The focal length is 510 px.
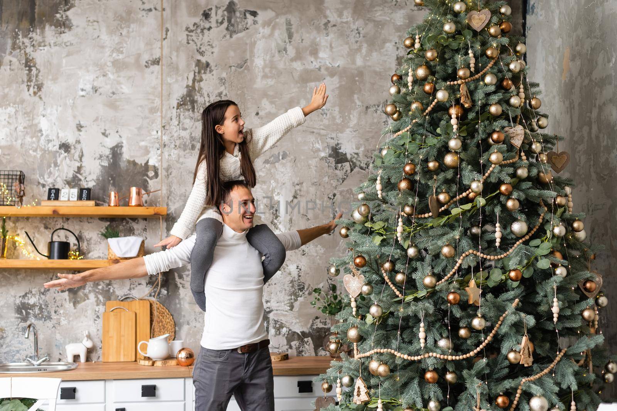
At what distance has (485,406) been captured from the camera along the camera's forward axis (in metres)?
1.76

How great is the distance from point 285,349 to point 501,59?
90.4 inches

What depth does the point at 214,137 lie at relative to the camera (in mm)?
2504

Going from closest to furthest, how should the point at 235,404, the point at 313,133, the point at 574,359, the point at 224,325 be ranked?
the point at 574,359, the point at 224,325, the point at 235,404, the point at 313,133

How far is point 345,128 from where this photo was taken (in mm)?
3559

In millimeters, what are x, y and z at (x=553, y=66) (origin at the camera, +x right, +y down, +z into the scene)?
(1516, -865, 3188)

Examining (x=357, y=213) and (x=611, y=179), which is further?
(x=611, y=179)

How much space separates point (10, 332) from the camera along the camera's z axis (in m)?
3.34

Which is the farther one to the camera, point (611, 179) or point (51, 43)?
point (51, 43)

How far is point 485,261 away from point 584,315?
1.32 ft

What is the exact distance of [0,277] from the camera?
3.38 meters

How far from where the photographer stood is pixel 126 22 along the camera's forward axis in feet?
11.5

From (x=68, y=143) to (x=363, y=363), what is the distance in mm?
2550

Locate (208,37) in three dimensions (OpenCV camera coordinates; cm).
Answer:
(-69, -115, 353)

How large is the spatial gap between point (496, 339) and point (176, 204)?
2.25m

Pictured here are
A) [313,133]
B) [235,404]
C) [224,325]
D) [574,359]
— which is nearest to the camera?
[574,359]

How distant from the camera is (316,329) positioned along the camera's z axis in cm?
347

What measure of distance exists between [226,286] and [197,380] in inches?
18.2

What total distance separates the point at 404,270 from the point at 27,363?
2.61 metres

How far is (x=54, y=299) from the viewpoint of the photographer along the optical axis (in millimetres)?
3383

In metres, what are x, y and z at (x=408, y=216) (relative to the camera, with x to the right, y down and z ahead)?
(0.39, 0.04, 1.98)

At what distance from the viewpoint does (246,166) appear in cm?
254

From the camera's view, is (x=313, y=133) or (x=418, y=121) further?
(x=313, y=133)
